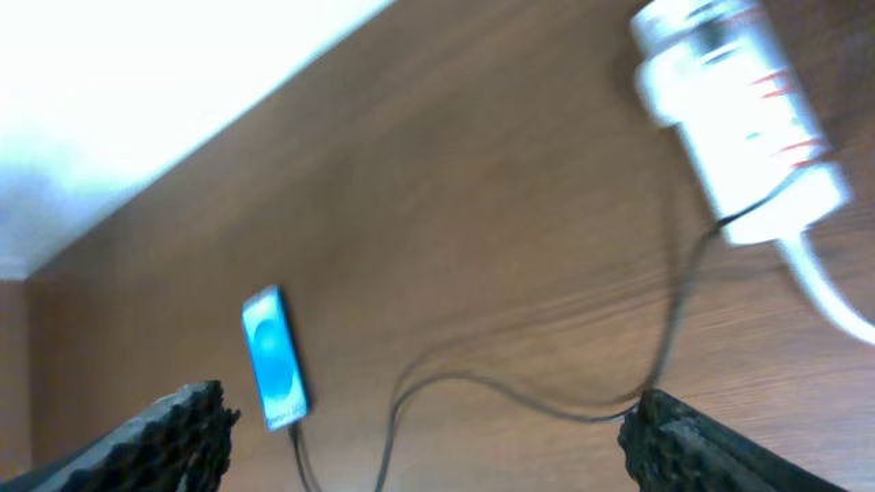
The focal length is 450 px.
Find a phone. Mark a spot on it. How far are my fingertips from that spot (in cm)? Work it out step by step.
Where the fingertips would meet: pixel (432, 407), depth ~ 9.5 cm
Phone: pixel (283, 402), depth ~ 52.4 cm
Ahead = object depth - fingertip depth = 52.4 - 9.5 = 42.9 cm
Right of the fingertips ~ -17.8 cm
Down from the fingertips ~ 15.3 cm
Total distance = sqrt(ahead**2 + right**2 + down**2) = sqrt(42.9**2 + (-17.8)**2 + 15.3**2) = 48.9 cm
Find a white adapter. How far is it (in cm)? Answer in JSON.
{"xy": [715, 79], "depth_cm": 30.3}
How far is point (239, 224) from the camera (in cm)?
61.6
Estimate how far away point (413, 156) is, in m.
0.484
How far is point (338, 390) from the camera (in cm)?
49.6
